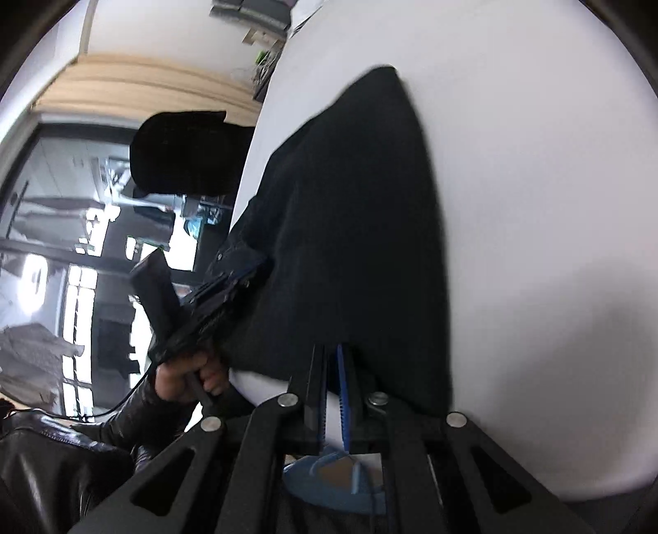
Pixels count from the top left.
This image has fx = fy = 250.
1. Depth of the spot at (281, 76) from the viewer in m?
Approx. 0.626m
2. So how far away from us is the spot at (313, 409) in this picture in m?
Approx. 0.084m
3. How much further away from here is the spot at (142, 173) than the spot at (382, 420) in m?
Approx. 0.980m
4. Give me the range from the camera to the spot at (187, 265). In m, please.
Approx. 2.456m
